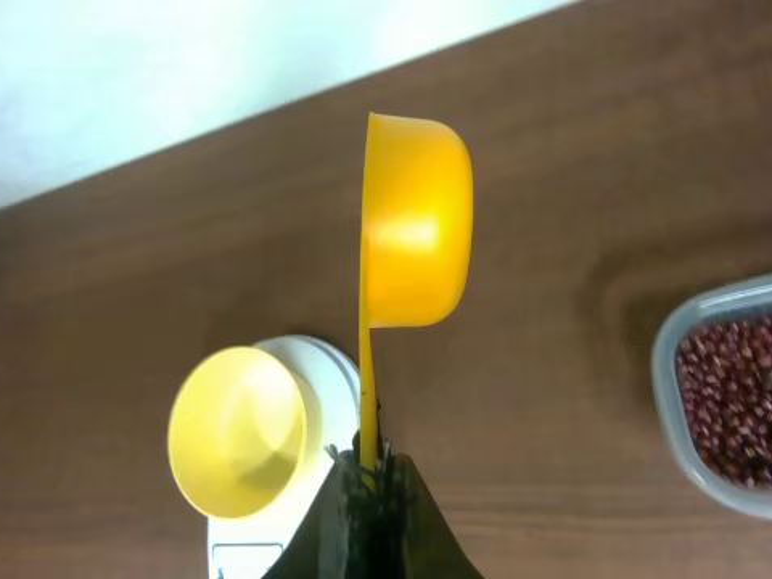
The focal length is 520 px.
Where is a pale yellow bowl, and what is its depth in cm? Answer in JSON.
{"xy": [235, 441], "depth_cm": 41.7}
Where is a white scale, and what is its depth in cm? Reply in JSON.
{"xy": [250, 539], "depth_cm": 41.0}
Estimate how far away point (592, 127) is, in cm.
41.4
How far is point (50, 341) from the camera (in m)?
0.606
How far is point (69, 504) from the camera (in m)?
0.526
